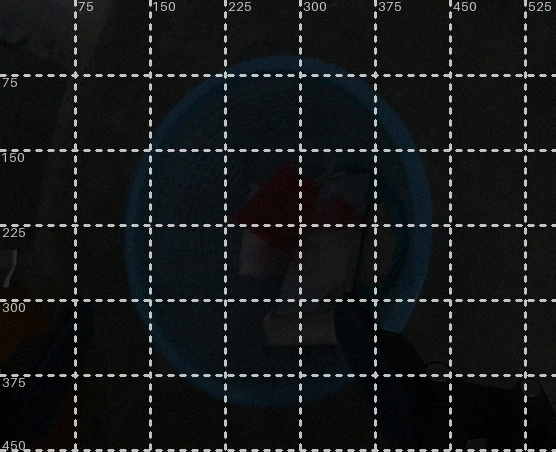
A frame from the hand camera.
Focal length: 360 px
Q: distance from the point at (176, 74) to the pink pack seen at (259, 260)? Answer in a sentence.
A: distance from the point at (176, 74) to the pink pack seen at (259, 260) is roughly 40.9 centimetres
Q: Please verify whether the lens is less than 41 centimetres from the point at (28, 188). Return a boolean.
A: false
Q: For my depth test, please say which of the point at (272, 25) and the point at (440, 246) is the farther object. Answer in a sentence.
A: Given the point at (272, 25) and the point at (440, 246), the farther one from the lens is the point at (272, 25).
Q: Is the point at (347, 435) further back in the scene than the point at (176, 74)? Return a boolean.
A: false
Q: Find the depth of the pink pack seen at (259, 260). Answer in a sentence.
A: The camera sees the pink pack seen at (259, 260) at a depth of 38.8 centimetres.
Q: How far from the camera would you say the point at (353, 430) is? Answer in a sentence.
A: From where the picture was taken, the point at (353, 430) is about 39.0 centimetres away.
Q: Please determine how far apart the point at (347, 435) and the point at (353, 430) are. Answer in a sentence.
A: A string stretched from the point at (347, 435) to the point at (353, 430) would measure 1.2 centimetres.
